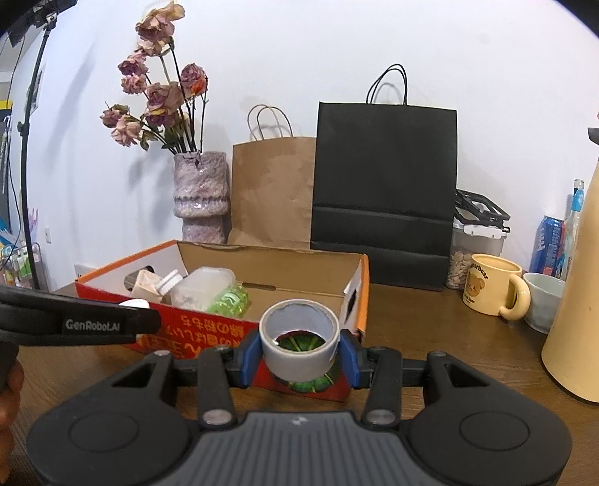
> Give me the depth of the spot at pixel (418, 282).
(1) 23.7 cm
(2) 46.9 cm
2
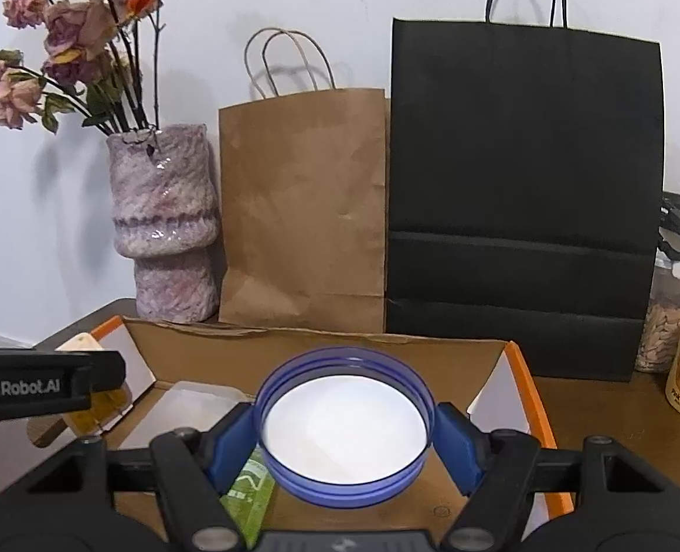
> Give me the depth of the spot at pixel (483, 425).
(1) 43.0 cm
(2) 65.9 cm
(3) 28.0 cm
3
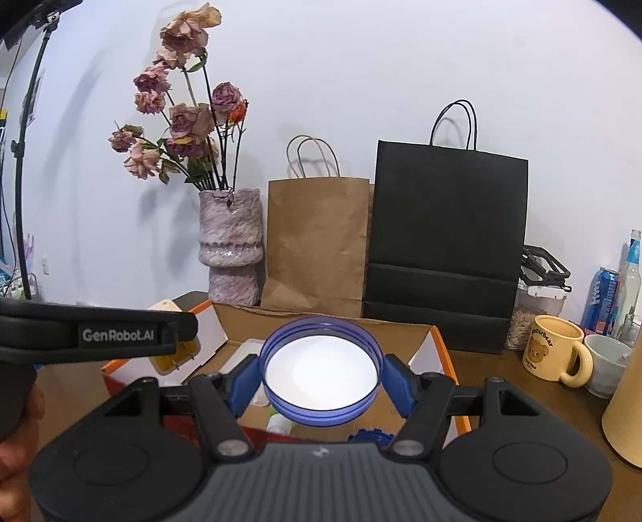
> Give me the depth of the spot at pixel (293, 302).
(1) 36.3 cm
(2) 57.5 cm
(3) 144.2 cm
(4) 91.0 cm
2
